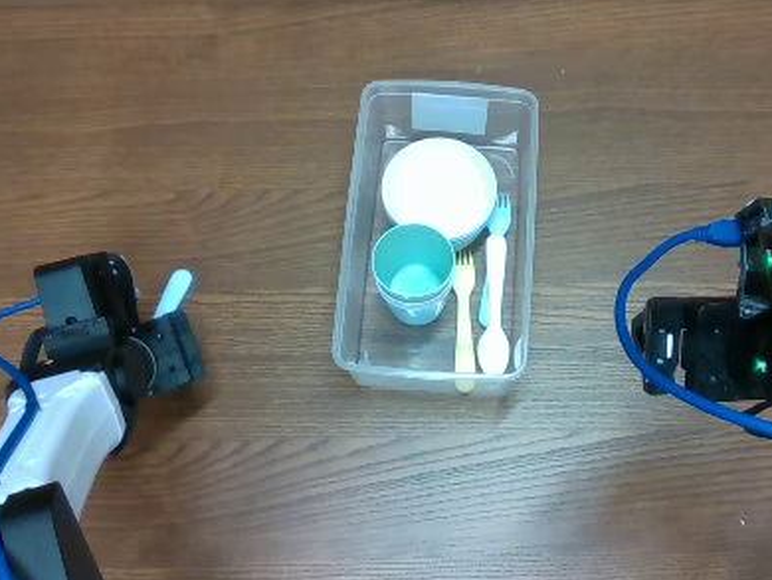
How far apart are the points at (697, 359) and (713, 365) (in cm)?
1.2
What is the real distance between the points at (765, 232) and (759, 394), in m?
0.12
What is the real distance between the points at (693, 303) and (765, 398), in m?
0.07
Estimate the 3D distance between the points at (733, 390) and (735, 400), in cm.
0.7
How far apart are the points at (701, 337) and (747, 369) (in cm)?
3.6
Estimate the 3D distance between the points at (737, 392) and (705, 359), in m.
0.03
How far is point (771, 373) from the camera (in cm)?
53.9
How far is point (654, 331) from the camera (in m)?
0.60
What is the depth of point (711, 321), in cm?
58.4
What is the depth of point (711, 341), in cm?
58.6
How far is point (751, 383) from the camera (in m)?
0.56
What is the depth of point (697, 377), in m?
0.59
